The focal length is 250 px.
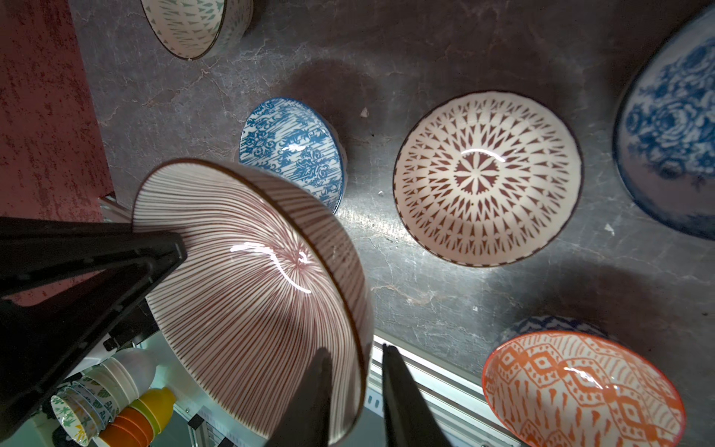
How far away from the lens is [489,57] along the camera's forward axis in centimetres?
19.2

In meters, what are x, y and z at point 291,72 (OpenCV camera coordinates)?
(-0.064, -0.143, 0.264)

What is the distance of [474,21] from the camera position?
189 millimetres

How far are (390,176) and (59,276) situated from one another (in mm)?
224

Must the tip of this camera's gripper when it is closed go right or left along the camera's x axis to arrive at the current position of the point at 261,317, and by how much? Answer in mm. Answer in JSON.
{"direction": "left", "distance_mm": 53}

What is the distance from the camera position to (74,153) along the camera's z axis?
1.575 feet

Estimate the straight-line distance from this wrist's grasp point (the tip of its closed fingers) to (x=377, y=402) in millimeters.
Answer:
327

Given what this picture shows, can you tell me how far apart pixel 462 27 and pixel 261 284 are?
8.91 inches

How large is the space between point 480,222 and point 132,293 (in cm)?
22.8

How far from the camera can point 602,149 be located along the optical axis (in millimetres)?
181

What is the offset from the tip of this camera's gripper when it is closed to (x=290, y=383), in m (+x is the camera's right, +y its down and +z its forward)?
(-0.031, 0.025, 0.029)

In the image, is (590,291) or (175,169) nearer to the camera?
(175,169)

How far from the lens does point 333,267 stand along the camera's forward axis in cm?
7.0

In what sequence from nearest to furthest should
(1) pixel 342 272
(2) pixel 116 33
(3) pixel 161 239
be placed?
(1) pixel 342 272
(3) pixel 161 239
(2) pixel 116 33

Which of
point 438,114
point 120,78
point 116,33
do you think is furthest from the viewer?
point 120,78

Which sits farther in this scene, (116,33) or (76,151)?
(76,151)

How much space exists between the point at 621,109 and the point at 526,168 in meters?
0.06

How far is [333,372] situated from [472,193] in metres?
0.17

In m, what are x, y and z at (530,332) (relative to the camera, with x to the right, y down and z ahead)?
(0.133, 0.079, 0.188)

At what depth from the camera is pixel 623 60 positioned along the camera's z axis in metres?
0.16

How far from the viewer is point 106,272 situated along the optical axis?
0.12 meters

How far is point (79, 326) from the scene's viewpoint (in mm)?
101

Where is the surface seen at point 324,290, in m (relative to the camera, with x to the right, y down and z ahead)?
(-0.015, 0.035, 0.131)

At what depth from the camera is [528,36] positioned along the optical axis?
7.07 inches

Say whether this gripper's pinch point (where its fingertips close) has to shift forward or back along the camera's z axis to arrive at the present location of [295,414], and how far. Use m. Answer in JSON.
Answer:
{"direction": "back", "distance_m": 0.031}

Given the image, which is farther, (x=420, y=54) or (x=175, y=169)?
(x=420, y=54)

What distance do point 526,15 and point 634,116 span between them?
0.09m
